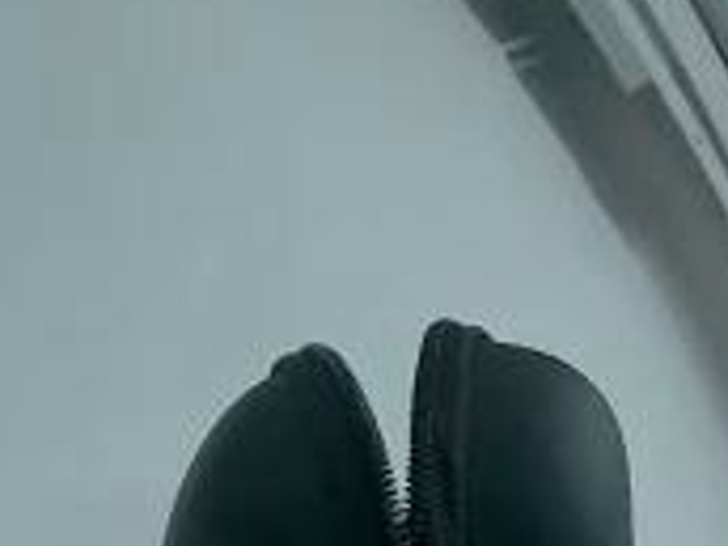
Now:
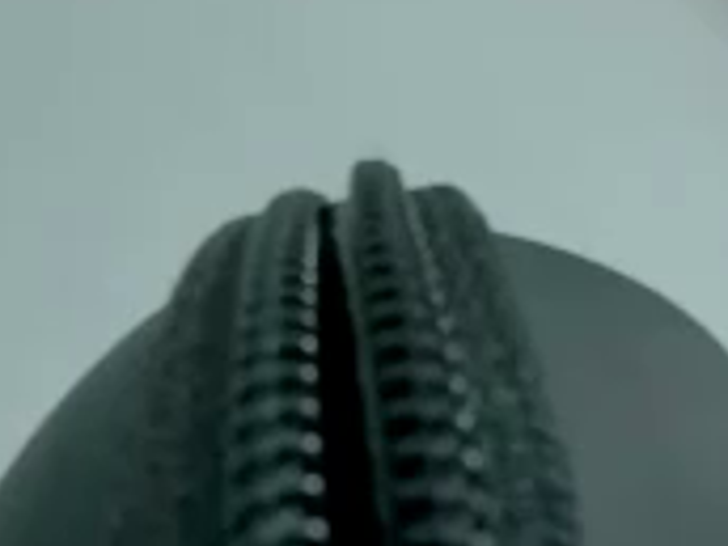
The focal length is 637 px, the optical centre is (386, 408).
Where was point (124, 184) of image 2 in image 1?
[70, 326]
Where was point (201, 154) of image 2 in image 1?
[145, 320]
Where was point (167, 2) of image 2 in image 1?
[153, 181]
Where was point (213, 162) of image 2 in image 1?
[154, 330]
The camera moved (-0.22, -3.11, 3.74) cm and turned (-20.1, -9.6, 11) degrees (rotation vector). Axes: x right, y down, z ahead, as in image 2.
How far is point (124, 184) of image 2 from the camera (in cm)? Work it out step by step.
Same point in image 1: (70, 326)
Lens distortion: too large to triangulate
Depth ≈ 57.9 cm
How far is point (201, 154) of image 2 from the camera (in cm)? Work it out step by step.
Same point in image 1: (145, 320)
Lens distortion: too large to triangulate
Depth ≈ 61.7 cm
